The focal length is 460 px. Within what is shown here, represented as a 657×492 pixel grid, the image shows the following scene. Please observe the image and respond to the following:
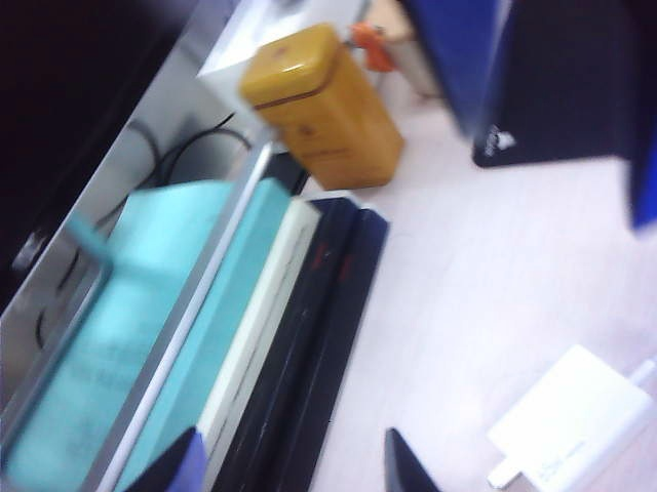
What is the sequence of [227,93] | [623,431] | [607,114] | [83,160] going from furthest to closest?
[227,93]
[607,114]
[83,160]
[623,431]

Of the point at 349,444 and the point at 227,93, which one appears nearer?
the point at 349,444

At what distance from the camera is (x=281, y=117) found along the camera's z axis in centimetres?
37.8

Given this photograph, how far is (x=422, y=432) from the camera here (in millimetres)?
290

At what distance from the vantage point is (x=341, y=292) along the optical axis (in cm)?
34.3

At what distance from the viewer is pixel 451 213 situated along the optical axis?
0.366 m

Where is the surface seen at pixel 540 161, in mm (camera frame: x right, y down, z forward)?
(150, -64, 345)

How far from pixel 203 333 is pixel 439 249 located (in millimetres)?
181

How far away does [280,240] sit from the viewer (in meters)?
0.344

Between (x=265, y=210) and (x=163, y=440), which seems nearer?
(x=163, y=440)

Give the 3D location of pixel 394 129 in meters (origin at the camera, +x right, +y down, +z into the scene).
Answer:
(0.052, -0.106, 0.420)

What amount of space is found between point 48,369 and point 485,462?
0.315 metres

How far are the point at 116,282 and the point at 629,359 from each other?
35.9 centimetres

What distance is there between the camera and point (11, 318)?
410 millimetres

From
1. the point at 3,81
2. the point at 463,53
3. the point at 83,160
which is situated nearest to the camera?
the point at 463,53

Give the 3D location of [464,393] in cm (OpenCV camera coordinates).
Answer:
(7.9, 9.0, 28.9)

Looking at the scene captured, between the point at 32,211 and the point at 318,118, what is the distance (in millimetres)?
205

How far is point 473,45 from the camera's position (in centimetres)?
16.7

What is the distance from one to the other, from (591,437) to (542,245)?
0.132 m

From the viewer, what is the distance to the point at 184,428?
282 mm

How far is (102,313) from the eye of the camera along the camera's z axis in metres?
0.364

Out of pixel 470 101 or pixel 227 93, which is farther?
pixel 227 93

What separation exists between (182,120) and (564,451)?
0.479 meters
